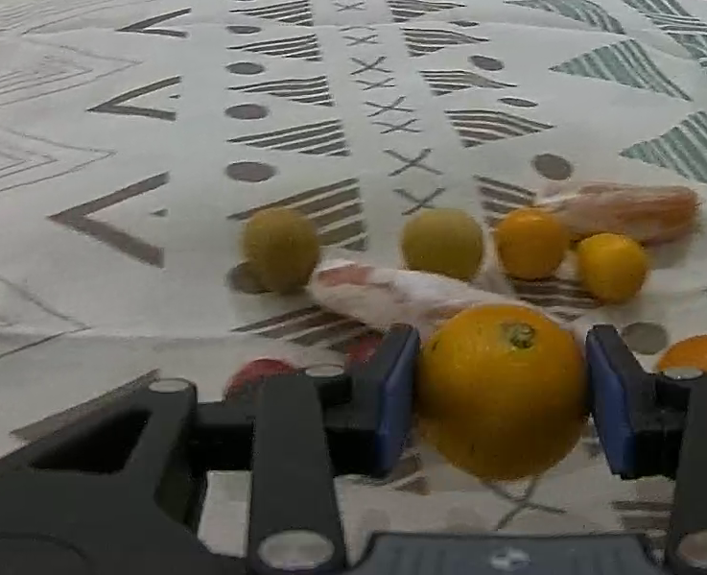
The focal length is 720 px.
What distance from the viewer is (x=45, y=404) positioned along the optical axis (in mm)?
194

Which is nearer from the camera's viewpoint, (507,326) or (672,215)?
(507,326)

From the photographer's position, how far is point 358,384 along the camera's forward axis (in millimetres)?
114

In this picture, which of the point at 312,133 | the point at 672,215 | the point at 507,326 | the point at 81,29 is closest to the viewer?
the point at 507,326

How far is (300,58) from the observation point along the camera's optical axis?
0.349 m

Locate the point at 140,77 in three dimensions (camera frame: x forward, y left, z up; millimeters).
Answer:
(323, 105, 96)

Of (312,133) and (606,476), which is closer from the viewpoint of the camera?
(606,476)

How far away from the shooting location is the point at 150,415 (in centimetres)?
9.5

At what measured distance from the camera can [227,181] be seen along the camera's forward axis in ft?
0.852

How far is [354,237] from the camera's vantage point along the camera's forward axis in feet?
0.829

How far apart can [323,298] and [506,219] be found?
0.076m

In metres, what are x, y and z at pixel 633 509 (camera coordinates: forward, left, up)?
(0.180, -0.073, -0.064)

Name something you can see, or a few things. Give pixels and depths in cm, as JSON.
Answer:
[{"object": "large round orange", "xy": [502, 391], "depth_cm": 12.5}]

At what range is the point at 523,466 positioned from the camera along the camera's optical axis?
129mm

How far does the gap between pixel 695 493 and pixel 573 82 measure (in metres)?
0.320

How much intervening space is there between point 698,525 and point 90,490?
64 millimetres

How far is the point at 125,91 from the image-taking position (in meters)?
0.313

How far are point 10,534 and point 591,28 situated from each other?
427mm
